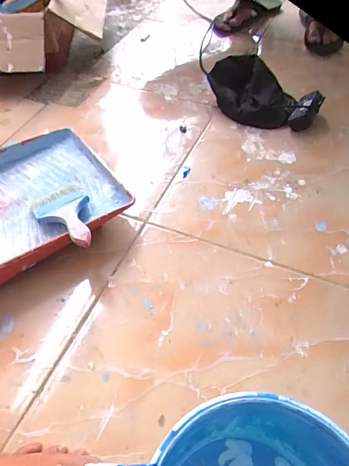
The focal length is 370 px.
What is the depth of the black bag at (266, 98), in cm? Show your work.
Edges: (211, 69), (310, 125)
Physical span ≈ 25.9 cm
Apparent span = √((310 − 211)² + (125 − 69)²) = 114 px
Depth = focal length × physical span ÷ apparent span = 370 × 25.9 ÷ 114 = 84.1 cm
